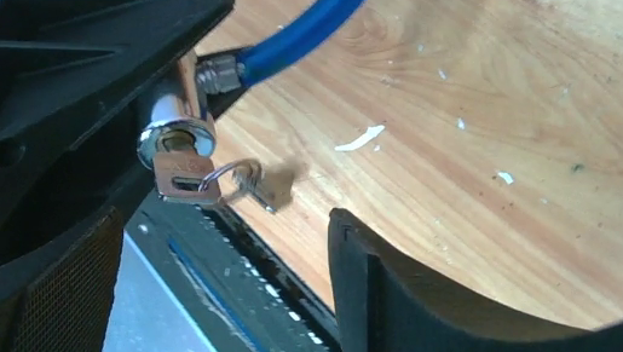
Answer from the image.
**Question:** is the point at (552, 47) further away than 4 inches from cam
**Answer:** Yes

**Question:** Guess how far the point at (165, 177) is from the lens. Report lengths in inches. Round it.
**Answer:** Estimated at 6 inches.

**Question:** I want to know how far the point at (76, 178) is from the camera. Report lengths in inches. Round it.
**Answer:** Roughly 7 inches.

